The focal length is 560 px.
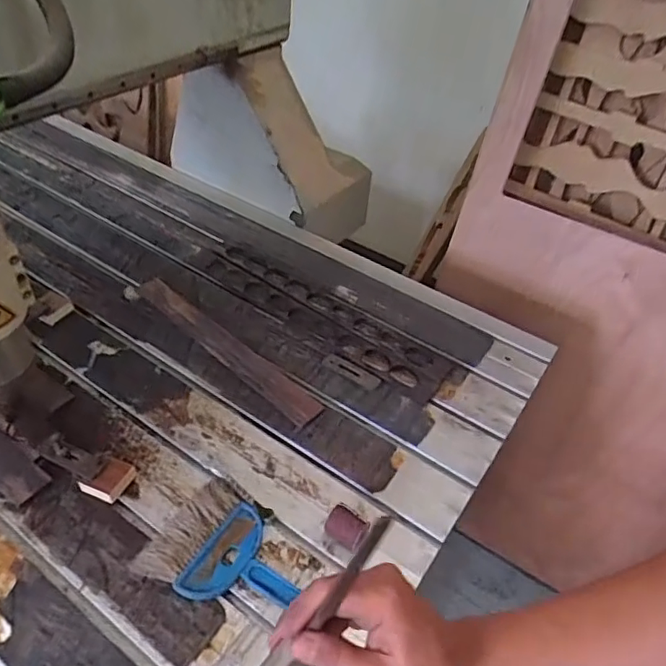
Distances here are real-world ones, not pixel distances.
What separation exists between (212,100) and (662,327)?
0.99m

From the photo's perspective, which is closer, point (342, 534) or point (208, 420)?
point (342, 534)

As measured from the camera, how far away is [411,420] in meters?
0.83

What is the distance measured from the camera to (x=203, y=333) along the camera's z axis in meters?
0.92

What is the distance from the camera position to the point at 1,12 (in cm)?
69.1

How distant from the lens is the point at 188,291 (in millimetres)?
1006

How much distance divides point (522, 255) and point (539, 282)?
0.07 m

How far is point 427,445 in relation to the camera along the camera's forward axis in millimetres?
806

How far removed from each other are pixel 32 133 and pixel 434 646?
149.1 cm

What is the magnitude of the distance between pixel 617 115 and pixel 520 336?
55.5 cm

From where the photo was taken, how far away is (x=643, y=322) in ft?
3.66

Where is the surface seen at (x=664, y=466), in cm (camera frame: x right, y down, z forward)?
(68.5, 27.5, 116.1)

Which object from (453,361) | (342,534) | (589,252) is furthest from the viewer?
(589,252)

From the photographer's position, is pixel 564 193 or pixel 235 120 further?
pixel 564 193

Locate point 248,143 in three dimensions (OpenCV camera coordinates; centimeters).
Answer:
(-17.1, -38.5, 114.0)

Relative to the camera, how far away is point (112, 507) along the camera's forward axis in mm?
705

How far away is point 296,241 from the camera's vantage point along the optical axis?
1121 millimetres

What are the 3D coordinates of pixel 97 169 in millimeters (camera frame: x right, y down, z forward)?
(-543, -378, 1300)

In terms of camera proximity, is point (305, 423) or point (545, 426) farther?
point (545, 426)

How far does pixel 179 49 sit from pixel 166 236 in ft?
1.14

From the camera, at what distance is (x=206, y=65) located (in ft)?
3.31

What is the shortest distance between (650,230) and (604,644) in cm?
104.8

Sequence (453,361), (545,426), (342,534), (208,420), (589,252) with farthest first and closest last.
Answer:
(545,426) → (589,252) → (453,361) → (208,420) → (342,534)
